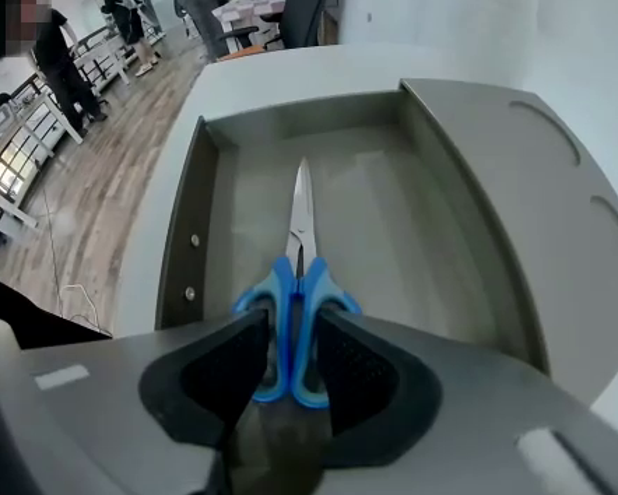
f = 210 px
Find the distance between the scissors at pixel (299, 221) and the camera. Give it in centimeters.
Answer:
Close to 13 cm.
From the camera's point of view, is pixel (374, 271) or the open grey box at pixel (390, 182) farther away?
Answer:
The open grey box at pixel (390, 182) is the farther one.
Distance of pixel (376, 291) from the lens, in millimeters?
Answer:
Roughly 123 mm from the viewpoint.
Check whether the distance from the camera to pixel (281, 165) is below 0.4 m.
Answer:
yes
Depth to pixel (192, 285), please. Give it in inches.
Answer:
Roughly 5 in.
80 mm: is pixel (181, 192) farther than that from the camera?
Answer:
yes
